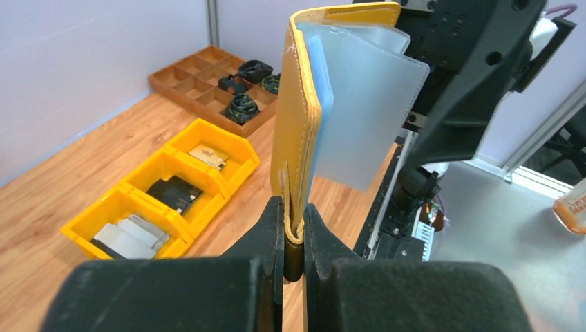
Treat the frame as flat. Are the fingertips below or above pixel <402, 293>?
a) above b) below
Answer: a
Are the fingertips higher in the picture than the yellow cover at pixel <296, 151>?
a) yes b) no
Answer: b
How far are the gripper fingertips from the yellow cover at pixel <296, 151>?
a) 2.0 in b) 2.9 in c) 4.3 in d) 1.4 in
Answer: a
